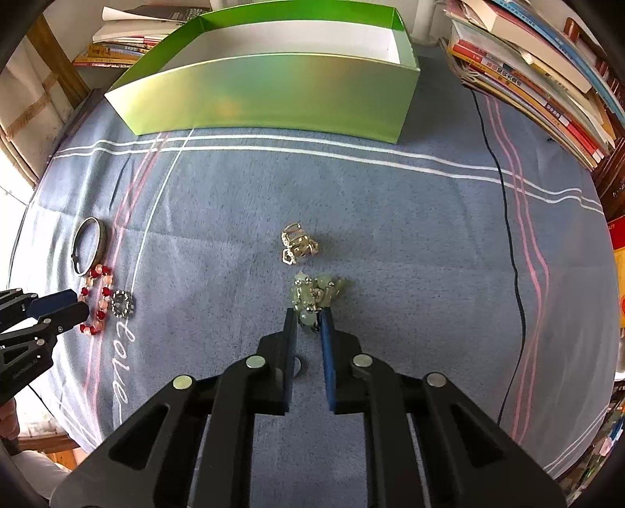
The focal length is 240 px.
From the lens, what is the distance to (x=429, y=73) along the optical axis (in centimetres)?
20.5

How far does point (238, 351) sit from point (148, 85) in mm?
220

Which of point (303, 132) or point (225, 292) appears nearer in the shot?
point (225, 292)

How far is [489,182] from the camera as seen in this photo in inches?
6.22

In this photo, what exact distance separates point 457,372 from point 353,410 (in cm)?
10.1

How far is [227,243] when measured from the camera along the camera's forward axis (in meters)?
0.152

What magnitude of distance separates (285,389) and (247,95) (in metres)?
0.184

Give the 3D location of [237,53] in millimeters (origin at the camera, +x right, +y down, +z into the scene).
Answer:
(-96, -267, 226)

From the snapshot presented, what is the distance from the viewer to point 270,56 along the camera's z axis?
112 mm

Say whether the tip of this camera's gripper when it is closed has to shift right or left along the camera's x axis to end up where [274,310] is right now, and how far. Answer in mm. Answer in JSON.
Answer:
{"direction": "left", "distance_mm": 22}

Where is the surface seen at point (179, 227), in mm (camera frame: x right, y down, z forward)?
(-96, -20, 159)

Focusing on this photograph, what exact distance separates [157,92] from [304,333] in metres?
0.223

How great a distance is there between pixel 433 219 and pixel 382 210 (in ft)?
0.124

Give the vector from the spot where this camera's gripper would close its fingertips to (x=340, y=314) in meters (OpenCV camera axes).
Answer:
(0.017, -0.001, 0.006)

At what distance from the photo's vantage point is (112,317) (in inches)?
5.46

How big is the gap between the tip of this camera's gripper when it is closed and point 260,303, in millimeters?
33

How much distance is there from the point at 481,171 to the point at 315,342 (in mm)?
193

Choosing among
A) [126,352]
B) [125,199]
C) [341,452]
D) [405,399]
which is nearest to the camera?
[405,399]

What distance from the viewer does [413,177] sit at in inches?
6.37

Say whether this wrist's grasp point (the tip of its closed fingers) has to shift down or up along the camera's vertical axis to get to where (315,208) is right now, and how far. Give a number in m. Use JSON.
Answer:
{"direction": "up", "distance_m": 0.067}

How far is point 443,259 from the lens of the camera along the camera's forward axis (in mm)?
142

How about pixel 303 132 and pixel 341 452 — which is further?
pixel 303 132

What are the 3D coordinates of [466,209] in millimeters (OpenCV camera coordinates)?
(118, -34, 152)

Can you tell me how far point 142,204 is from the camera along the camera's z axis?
0.551ft

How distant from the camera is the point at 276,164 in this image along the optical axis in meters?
0.170

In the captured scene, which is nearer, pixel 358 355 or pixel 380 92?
pixel 358 355

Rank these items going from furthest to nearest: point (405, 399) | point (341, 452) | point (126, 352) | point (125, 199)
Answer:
1. point (125, 199)
2. point (126, 352)
3. point (341, 452)
4. point (405, 399)
